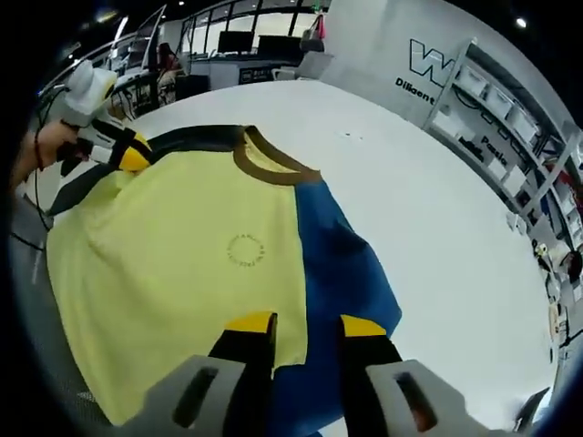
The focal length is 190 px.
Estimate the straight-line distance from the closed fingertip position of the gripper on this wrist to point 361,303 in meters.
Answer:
0.033

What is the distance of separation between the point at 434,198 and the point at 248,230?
1.118 feet

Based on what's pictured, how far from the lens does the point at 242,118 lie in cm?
34.3

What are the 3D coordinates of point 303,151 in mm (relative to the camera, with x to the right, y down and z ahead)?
(2, -124, 297)

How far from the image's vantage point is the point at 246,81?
1559mm

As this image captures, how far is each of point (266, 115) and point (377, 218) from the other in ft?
1.072

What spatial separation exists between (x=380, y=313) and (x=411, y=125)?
0.875 m

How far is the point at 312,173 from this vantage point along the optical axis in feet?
0.803

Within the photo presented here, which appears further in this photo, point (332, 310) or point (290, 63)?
point (290, 63)

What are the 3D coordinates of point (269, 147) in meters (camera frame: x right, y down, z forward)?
(-0.048, -0.114, 0.255)

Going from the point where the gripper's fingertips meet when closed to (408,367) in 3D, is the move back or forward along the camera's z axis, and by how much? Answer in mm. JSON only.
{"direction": "back", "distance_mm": 77}

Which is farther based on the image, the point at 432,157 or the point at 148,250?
the point at 432,157

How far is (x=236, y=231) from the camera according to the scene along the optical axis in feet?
0.585

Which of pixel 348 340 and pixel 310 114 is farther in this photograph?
pixel 310 114

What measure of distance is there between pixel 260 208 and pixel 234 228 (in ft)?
0.120

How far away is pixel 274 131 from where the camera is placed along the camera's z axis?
0.324 m

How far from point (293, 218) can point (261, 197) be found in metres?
0.047

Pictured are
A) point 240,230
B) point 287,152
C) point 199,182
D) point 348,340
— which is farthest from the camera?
point 287,152

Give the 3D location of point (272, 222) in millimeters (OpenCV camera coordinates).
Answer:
(-30, -5, 193)

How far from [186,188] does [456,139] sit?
215.1cm

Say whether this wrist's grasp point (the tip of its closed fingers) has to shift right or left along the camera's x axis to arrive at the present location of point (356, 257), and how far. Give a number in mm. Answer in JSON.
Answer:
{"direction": "right", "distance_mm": 33}

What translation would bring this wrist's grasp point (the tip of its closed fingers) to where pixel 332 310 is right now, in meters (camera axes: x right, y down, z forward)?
(0.011, 0.007, 0.007)

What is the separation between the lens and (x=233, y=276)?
0.152 meters

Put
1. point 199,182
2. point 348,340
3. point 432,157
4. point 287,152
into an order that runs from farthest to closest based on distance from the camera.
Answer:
1. point 432,157
2. point 287,152
3. point 199,182
4. point 348,340

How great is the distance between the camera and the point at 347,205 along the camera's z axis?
238 mm

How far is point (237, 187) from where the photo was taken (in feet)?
0.703

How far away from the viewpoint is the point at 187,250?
15.5 cm
